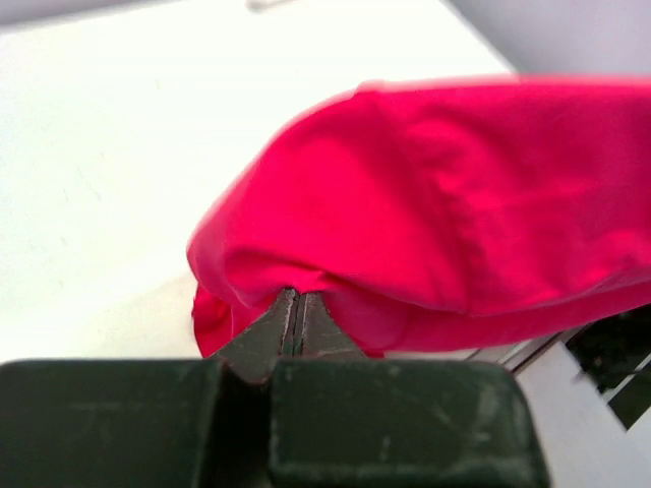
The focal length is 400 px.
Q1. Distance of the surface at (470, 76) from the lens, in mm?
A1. The camera is 704 millimeters from the surface at (470, 76).

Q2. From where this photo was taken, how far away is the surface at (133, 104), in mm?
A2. About 547 millimeters.

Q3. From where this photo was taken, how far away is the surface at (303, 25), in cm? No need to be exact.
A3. Somewhere near 68 centimeters.

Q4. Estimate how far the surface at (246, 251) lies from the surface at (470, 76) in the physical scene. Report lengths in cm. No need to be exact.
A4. It comes to 70 centimeters.

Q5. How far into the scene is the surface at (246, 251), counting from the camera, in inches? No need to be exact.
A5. It's about 6 inches away.

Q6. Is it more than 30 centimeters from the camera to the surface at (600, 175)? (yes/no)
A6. No.

